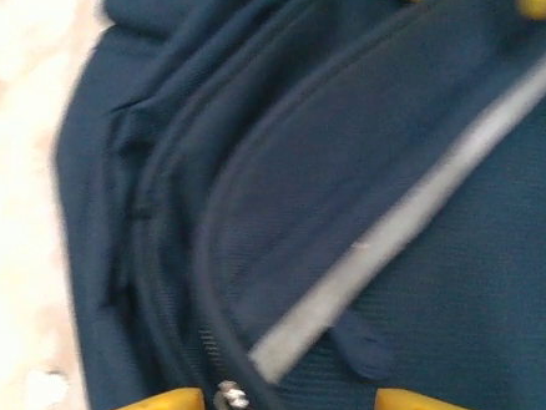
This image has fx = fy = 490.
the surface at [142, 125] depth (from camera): 15.0cm
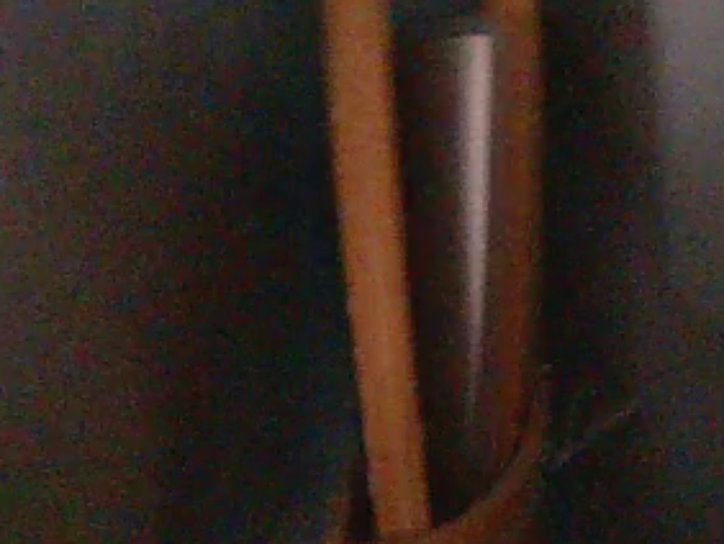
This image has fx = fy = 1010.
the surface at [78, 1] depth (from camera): 7.8cm
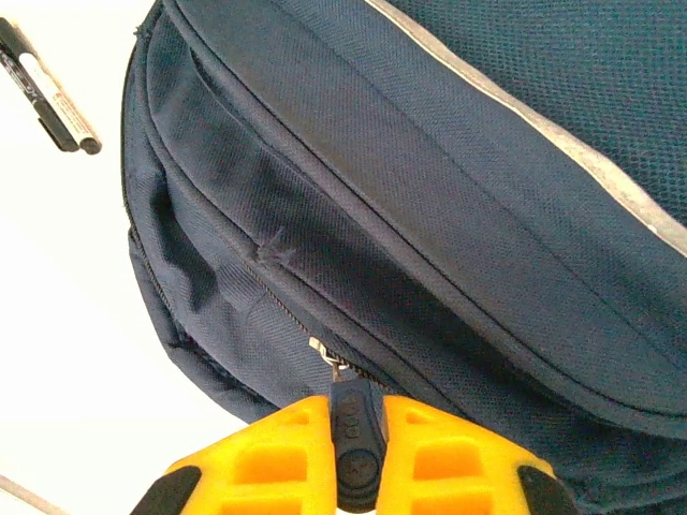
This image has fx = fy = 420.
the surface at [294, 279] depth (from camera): 12.9cm
